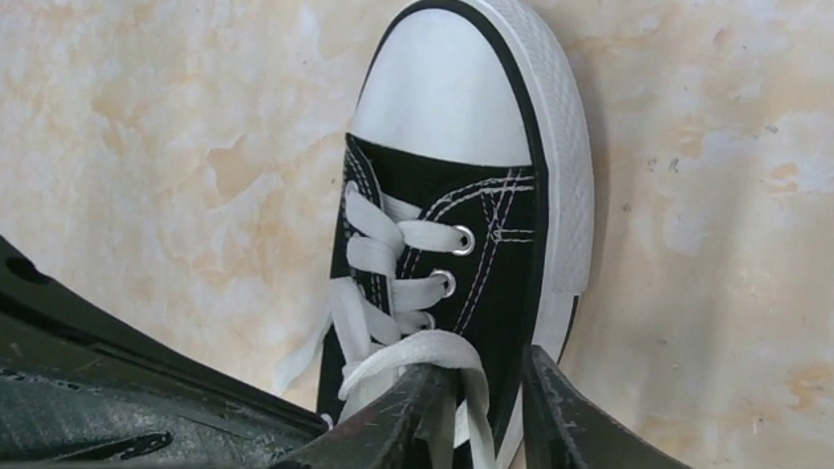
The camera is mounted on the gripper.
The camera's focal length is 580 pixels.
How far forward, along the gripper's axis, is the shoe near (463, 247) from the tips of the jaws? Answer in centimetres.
Approx. 4.0cm
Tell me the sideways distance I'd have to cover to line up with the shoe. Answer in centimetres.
0.7cm to the left
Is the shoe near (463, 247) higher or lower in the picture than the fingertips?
Higher
